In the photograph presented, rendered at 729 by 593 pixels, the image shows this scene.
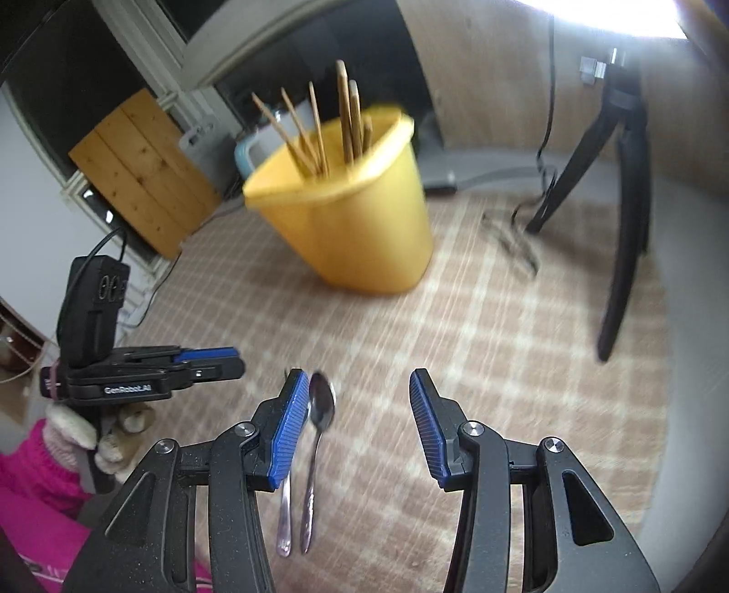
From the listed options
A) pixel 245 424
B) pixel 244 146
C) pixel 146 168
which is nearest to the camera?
pixel 245 424

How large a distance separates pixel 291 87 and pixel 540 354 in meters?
0.717

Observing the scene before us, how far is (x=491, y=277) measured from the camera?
0.788ft

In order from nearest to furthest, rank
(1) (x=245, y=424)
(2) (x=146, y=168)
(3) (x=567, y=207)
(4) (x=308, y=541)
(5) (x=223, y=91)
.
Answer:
(1) (x=245, y=424) < (4) (x=308, y=541) < (3) (x=567, y=207) < (2) (x=146, y=168) < (5) (x=223, y=91)

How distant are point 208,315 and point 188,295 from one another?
0.123m

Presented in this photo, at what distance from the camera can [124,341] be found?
52.3 cm

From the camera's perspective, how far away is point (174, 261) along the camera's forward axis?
616mm

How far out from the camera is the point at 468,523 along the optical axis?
4.3 cm

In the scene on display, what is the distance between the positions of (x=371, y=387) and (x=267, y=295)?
19.7cm

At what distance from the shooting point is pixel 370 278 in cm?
25.8

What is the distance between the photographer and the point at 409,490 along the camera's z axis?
170 millimetres

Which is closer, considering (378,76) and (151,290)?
(378,76)

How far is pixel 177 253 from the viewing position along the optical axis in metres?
0.630

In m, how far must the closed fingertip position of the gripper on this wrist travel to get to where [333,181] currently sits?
0.118

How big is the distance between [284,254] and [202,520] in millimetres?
370

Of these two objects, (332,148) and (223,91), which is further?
(223,91)

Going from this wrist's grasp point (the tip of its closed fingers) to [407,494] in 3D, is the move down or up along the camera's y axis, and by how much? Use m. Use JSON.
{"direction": "down", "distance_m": 0.102}

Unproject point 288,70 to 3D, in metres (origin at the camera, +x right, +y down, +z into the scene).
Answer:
(-0.165, -0.540, 0.469)

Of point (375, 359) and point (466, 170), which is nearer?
point (375, 359)

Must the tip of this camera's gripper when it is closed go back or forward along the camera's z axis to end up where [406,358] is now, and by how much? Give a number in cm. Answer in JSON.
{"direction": "forward", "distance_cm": 10.3}

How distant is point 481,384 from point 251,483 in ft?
0.592

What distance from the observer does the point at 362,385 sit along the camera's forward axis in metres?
0.235

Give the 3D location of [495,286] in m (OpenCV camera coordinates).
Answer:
(0.122, -0.015, 0.233)

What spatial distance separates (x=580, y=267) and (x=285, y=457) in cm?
27.5

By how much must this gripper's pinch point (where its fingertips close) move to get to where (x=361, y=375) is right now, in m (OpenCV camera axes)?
(0.000, 0.026, 0.112)

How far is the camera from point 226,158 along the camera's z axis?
68.2 cm

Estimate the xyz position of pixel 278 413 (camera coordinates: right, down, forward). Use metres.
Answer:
(-0.027, 0.037, 0.086)
